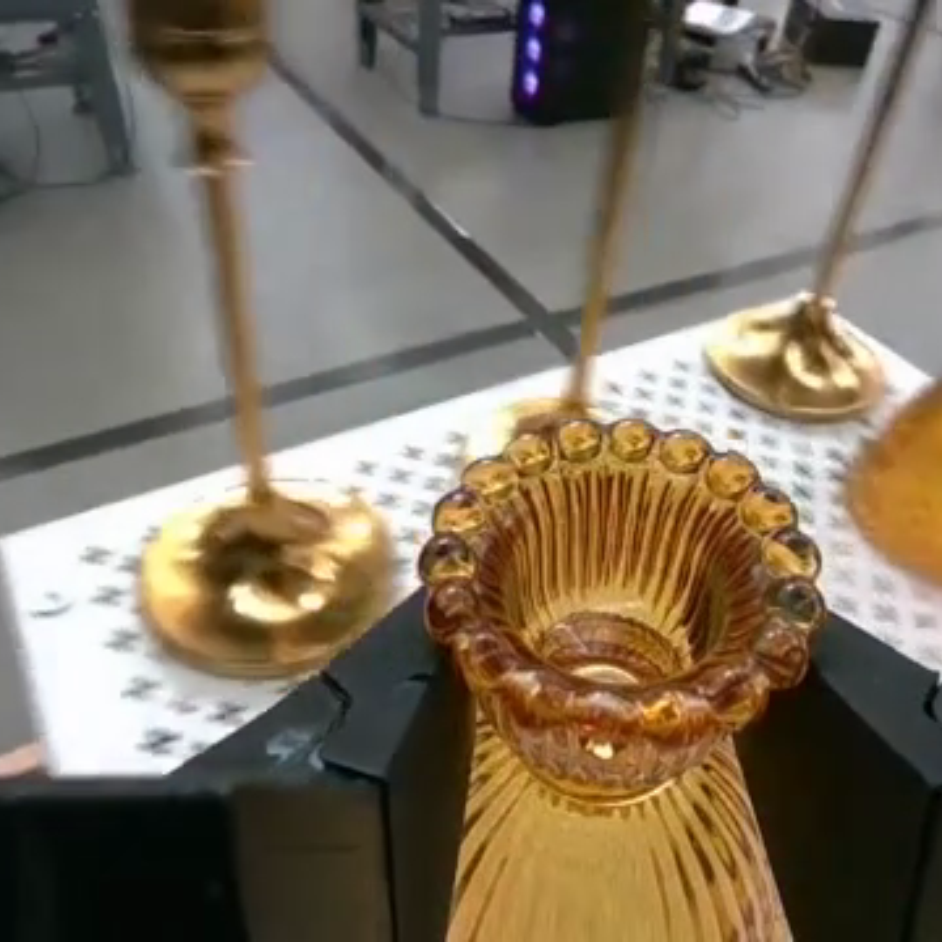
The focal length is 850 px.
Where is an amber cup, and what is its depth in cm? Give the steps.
Location: (618, 561)
Endpoints: (525, 435), (721, 738)
Size in pixels = sqrt((721 - 525)**2 + (738 - 435)**2) = 361 px
Real size ~ 3.7 cm
Distance = focal length * real size / size in pixels = 850 * 3.7 / 361 = 8.7 cm
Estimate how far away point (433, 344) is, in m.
2.040
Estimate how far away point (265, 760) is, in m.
0.062
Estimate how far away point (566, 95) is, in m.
3.097
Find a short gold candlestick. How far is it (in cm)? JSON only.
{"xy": [265, 563], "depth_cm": 21.2}
